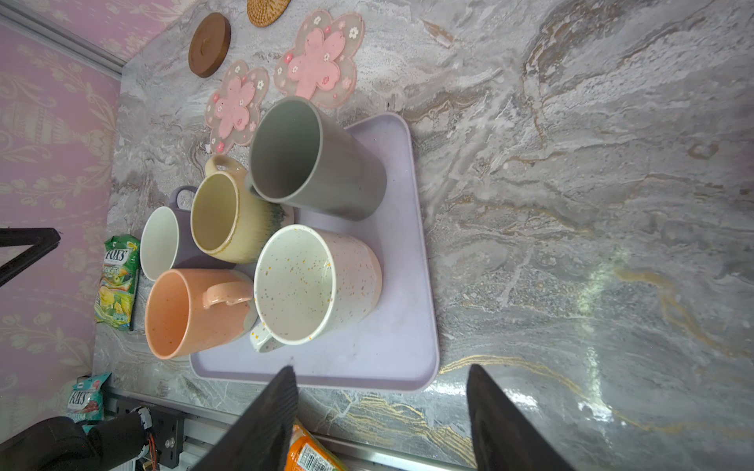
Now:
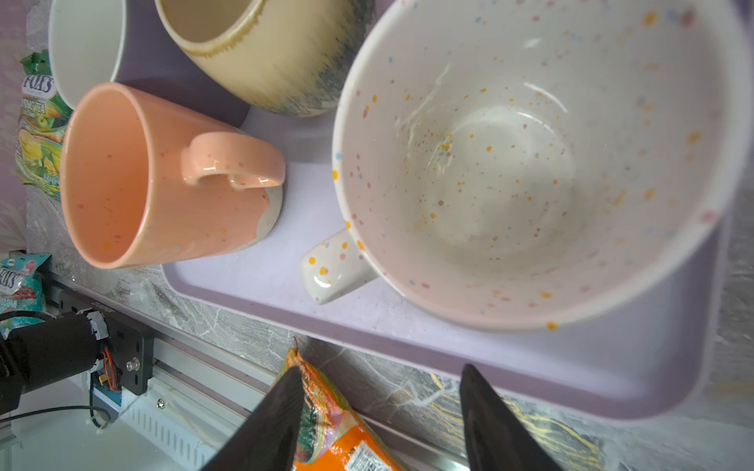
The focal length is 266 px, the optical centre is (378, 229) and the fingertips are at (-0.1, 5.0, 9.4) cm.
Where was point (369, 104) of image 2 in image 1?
[267, 270]
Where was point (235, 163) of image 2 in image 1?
[225, 296]
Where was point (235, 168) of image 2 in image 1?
[225, 298]
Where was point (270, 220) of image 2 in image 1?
[252, 318]
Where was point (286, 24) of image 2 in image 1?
[243, 238]
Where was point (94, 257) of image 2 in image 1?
[160, 354]
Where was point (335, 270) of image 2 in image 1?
[261, 335]
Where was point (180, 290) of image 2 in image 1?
[202, 375]
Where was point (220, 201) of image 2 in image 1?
[222, 313]
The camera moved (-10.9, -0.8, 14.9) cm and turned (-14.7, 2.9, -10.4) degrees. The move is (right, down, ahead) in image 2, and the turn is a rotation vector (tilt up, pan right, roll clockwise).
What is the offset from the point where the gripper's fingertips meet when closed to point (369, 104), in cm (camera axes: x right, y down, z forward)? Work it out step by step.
Same point in image 1: (267, 270)
Lens distortion: small
Corrected for the turn = (267, 270) rotated by (14.7, -2.9, 10.4) degrees = (251, 179)
Shift in x = 251 - 369 = -118 px
Pixels from centre = 251 - 378 = -127 px
Depth = (focal length × move right - pixels from centre × move ahead) / shift = (266 × (-10.9) - (-127) × 14.9) / (-118) = (-2899.4 - (-1892.3)) / (-118) = -1007.1 / (-118) = 8.5 cm
Right of the camera ≈ -0.3 cm
Down from the camera ≈ -3.8 cm
From the fingertips = (right, down, depth) - fingertips = (-0.3, -3.8, 8.5) - (-0.1, 5.0, 9.4) = (-0.2, -8.8, -0.9) cm
Between the fingers? no
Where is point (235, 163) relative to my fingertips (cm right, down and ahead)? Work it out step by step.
Same point in image 1: (225, 296)
Lens distortion: small, but non-square pixels can throw off triangulation
Depth by eye ≈ 12.1 cm
Right of the camera ≈ -6.6 cm
Down from the camera ≈ -2.8 cm
From the fingertips = (right, down, depth) - fingertips = (-6.6, -2.8, 12.1) - (-0.1, 5.0, 9.4) = (-6.5, -7.8, 2.7) cm
Between the fingers? no
